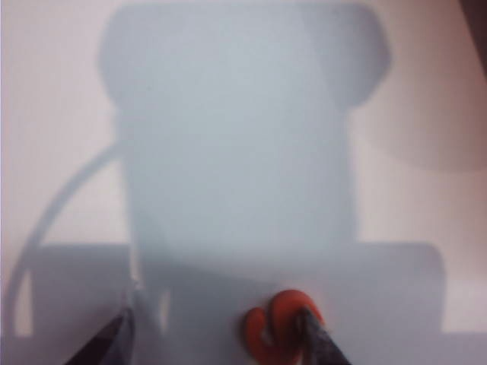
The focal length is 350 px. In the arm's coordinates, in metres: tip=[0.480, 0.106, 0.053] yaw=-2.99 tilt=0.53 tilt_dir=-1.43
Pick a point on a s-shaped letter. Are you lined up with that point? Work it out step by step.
S-shaped letter: at (278, 329)
Where the gripper would land: (219, 299)
Offset right in the image ≈ 0.018 m
Offset up in the image ≈ -0.007 m
Image right, in the arm's axes = (cos(yaw), sin(yaw)) = (cos(-2.99), sin(-2.99)) = (-0.989, -0.151)
Image up, in the arm's axes = (-sin(yaw), cos(yaw)) = (0.151, -0.989)
Move = offset right · image right + offset up · image up = 0.018 · (-0.989, -0.151) + (-0.007) · (0.151, -0.989) = (-0.019, 0.004) m
New position = tip + move = (0.480, 0.106) + (-0.019, 0.004) = (0.461, 0.110) m
Distance to move = √((-0.019)² + 0.004²) = 0.019 m
Lined up (within 0.02 m)? 0.019 < 0.02, so yes
